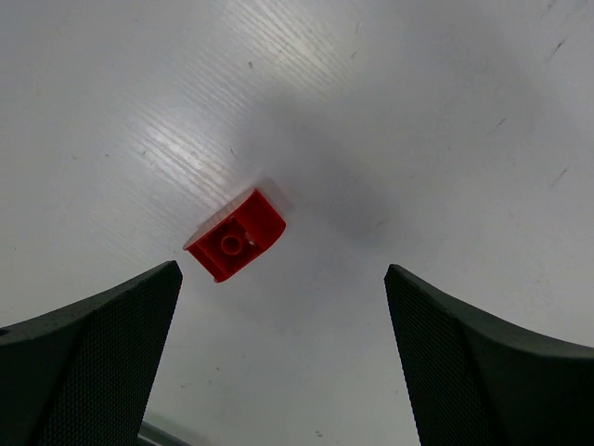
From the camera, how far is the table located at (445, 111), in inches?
9.4 in

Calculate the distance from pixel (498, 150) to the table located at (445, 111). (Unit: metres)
0.048 m

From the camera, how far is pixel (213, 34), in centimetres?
21.8 cm

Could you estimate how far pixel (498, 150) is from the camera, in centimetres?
24.9 cm

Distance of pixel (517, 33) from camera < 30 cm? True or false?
true

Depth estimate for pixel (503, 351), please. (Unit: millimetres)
65 mm

